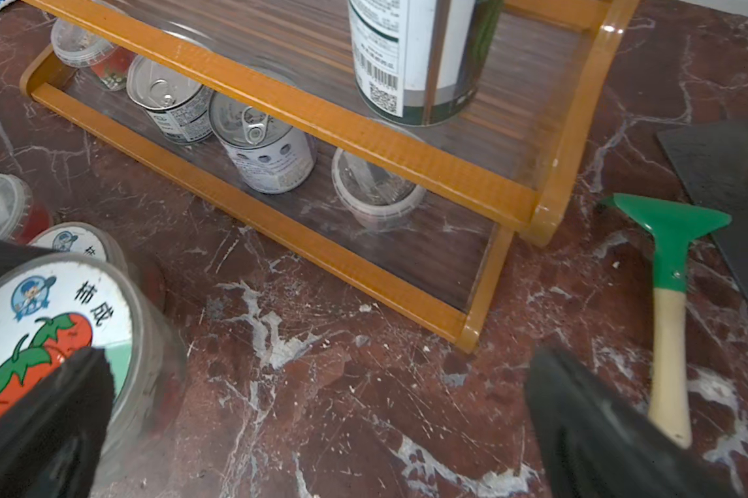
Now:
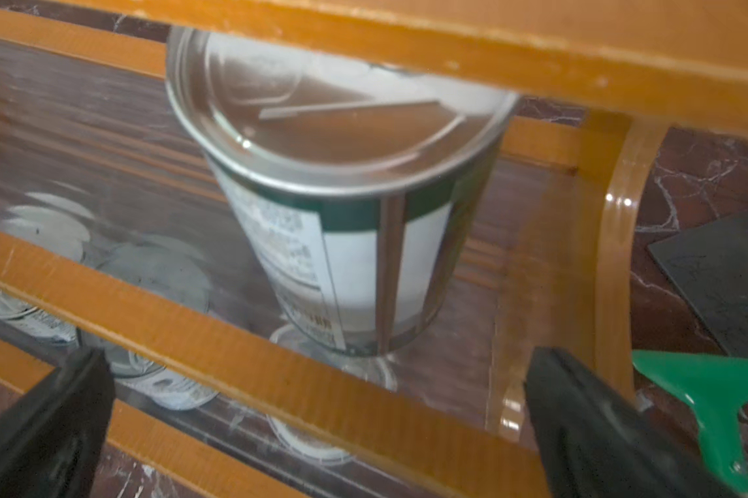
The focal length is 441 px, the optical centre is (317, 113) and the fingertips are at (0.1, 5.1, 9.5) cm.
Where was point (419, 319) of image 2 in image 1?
[453, 93]
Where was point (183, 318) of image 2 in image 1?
[295, 93]
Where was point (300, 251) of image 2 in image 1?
[394, 2]
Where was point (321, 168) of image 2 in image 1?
out of view
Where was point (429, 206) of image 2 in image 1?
out of view
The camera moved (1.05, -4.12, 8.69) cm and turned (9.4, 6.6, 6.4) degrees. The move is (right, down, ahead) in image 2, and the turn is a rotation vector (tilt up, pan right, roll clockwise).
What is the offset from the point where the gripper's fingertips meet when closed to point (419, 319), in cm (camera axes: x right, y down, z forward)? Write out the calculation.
Same point in image 1: (453, 93)
Lens distortion: small, but non-square pixels can throw off triangulation
Depth by eye ~ 14.6 cm
Right of the camera ~ 3.4 cm
Down from the camera ~ 6.4 cm
From the fingertips = (right, down, depth) - fingertips = (3.4, 6.4, 14.6) - (0.1, 5.1, 9.5) = (3.3, 1.3, 5.1) cm
Between the fingers? no
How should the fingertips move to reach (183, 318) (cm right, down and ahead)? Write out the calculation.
Same point in image 1: (295, 93)
Lens distortion: small, but non-square pixels can throw off triangulation
Depth by eye ~ 17.5 cm
Right of the camera ~ -5.3 cm
Down from the camera ~ 7.6 cm
From the fingertips = (right, down, depth) - fingertips = (-5.3, 7.6, 17.5) - (0.1, 5.1, 9.5) = (-5.4, 2.5, 8.0) cm
Between the fingers? no
